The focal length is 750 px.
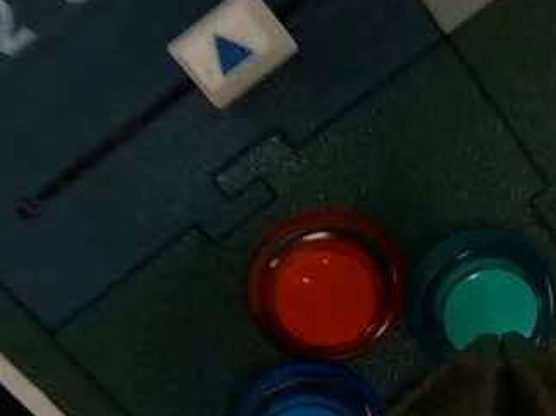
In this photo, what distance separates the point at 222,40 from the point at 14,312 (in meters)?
0.071

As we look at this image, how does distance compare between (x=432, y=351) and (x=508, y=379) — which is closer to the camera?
(x=508, y=379)

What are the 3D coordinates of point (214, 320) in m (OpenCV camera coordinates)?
(-0.012, 0.023, 0.160)

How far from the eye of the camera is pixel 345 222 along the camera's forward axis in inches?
5.96

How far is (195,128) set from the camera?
0.152 meters

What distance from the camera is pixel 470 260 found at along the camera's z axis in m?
0.149

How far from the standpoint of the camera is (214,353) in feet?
0.532

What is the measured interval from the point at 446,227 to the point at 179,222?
0.176ft

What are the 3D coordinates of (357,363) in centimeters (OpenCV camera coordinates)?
(1.7, 3.4, 16.2)

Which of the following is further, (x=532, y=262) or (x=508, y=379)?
(x=532, y=262)

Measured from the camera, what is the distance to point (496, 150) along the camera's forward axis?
0.149 metres

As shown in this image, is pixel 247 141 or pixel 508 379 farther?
pixel 247 141

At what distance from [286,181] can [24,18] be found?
0.055m

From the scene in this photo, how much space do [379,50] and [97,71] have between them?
0.053m

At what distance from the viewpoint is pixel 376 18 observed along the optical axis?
0.145 metres

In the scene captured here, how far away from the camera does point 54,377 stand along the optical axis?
165mm

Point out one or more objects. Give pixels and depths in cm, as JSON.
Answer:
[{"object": "red button", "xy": [324, 286], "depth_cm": 15.0}, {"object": "small glossy teal-green domed button", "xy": [488, 303], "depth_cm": 14.7}]

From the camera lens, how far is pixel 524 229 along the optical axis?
15.2cm
